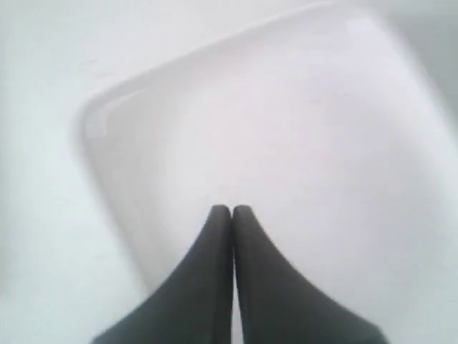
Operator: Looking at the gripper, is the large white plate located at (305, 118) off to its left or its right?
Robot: Right
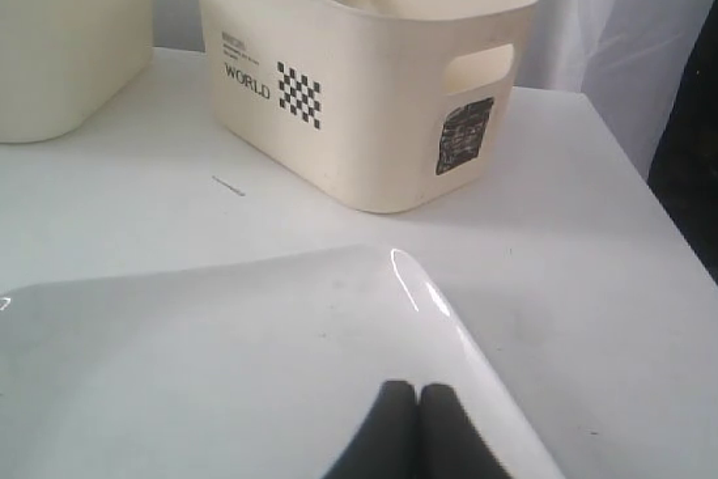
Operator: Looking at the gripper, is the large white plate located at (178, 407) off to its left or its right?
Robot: Left
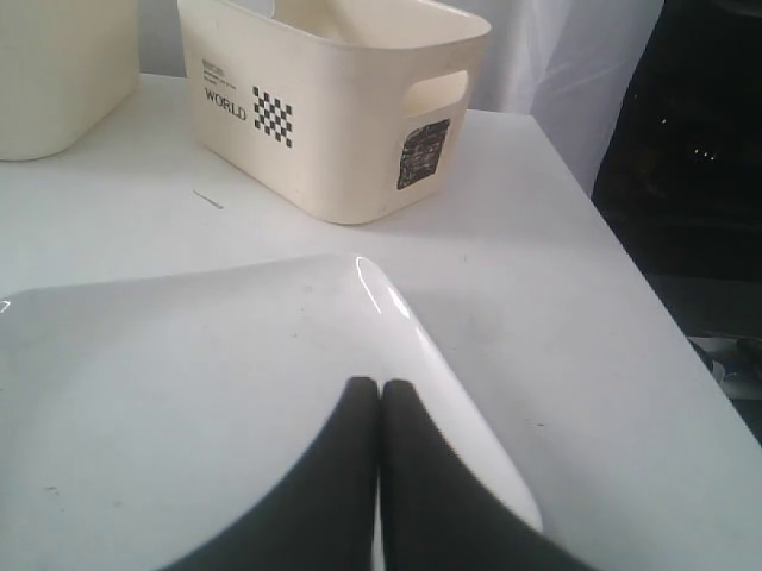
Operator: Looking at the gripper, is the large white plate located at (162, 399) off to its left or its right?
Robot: Left
